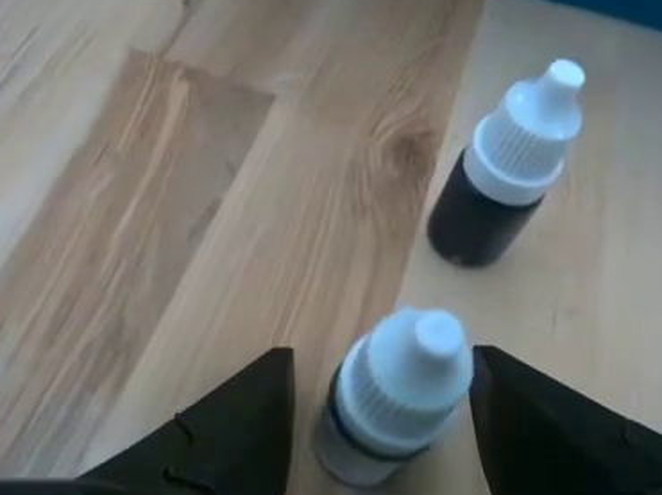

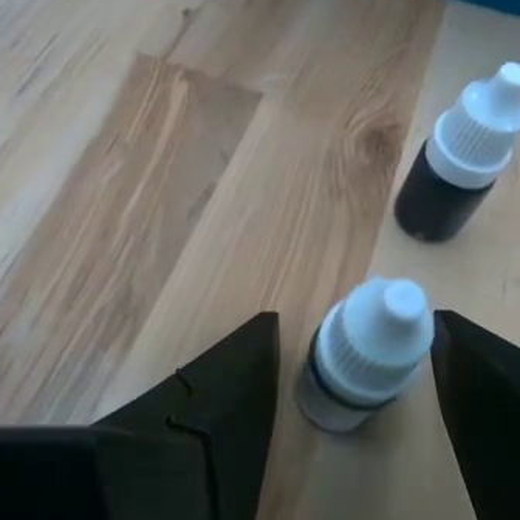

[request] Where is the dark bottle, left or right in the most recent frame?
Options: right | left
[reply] right
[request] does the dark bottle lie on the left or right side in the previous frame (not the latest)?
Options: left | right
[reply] right
